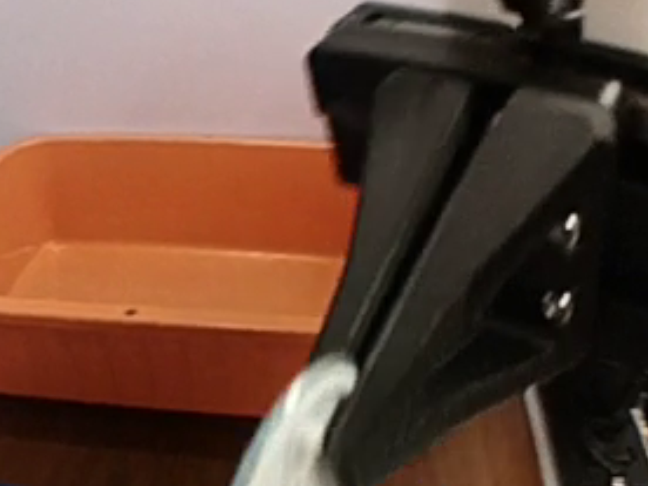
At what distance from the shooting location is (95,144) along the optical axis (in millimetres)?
678

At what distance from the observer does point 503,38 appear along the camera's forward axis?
0.166 metres

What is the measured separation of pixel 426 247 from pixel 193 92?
565mm

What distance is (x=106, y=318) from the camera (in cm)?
44.8

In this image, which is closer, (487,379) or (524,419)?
(487,379)

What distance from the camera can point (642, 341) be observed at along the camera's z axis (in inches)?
6.71

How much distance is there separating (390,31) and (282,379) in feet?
1.128

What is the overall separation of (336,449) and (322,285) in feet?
1.792

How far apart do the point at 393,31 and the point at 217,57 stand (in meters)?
0.514

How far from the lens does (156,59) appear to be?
66.4cm

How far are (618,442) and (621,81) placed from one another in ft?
1.356

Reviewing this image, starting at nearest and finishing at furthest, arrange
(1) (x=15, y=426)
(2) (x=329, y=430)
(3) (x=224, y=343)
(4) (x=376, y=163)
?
(2) (x=329, y=430) → (4) (x=376, y=163) → (3) (x=224, y=343) → (1) (x=15, y=426)

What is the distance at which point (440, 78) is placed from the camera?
0.518 ft

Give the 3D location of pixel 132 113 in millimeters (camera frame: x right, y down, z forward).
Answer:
(-168, -118, 688)

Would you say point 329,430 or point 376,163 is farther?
point 376,163

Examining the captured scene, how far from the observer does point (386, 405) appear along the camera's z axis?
13.1 cm

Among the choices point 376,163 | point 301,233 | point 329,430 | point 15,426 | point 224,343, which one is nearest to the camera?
point 329,430

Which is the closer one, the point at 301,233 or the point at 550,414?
the point at 550,414

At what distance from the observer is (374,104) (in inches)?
6.97

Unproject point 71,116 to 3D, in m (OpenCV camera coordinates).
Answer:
(-0.226, -0.119, 0.689)

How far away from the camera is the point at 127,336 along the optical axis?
466mm

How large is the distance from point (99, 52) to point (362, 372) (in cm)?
59.7

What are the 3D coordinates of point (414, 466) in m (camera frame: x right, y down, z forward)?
(0.060, 0.144, 0.500)
